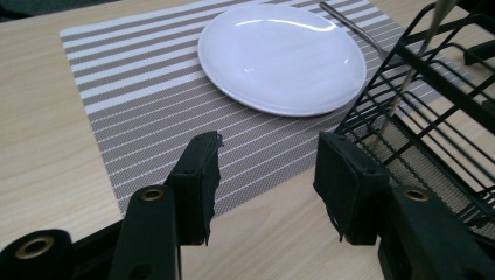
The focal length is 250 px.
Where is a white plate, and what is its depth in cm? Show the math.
Position in the image: (280, 60)
Endpoints: (199, 44), (364, 77)
Apparent span = sqrt((364 - 199)^2 + (77 - 44)^2) = 168 px
True span ≈ 19.5 cm
Distance = focal length * true span / apparent span = 250 * 19.5 / 168 = 29.0 cm
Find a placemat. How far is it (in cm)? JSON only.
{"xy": [153, 102], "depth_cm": 26.5}
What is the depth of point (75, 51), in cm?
29.7
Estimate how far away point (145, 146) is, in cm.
23.6
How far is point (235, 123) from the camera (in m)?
0.259
